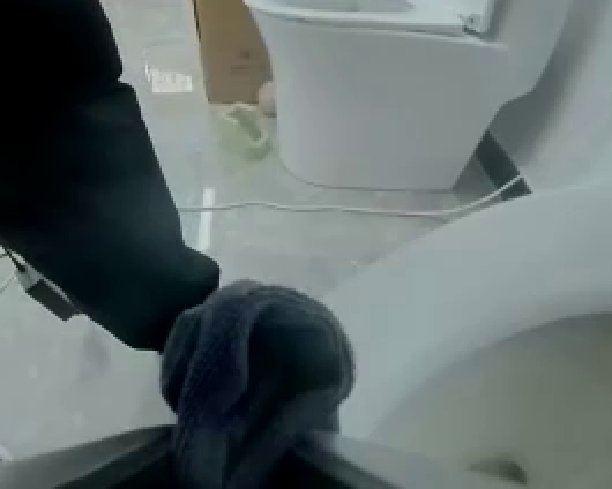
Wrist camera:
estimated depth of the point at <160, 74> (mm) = 1174
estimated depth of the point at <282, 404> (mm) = 93
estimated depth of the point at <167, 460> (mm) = 77
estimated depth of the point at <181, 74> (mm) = 1170
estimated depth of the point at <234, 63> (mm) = 940
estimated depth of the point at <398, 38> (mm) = 544
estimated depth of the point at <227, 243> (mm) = 700
